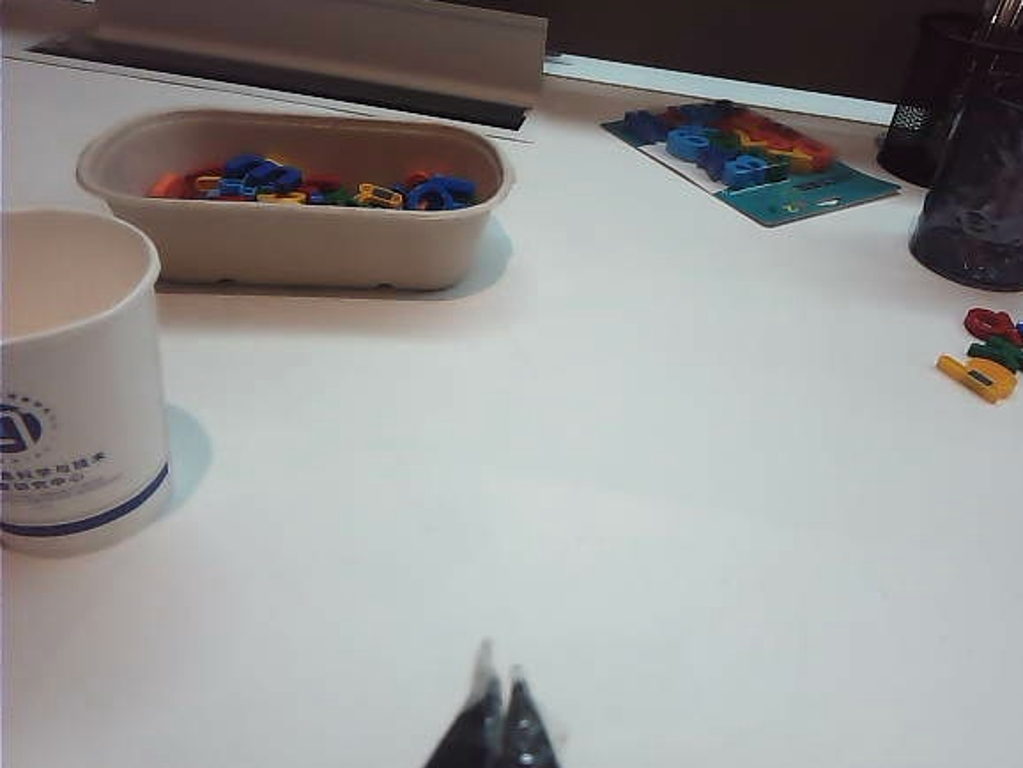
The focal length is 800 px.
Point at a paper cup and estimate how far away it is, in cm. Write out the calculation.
Position in the image: (84, 441)
Edge pixels: (84, 213), (84, 549)
Apparent size = 549 - 213 = 336 px
Physical size ≈ 10.1 cm
Distance from the camera = focal length · physical size / apparent size = 800 · 10.1 / 336 = 24.0 cm
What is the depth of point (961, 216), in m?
0.443
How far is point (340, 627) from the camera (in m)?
0.236
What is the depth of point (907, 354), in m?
0.391
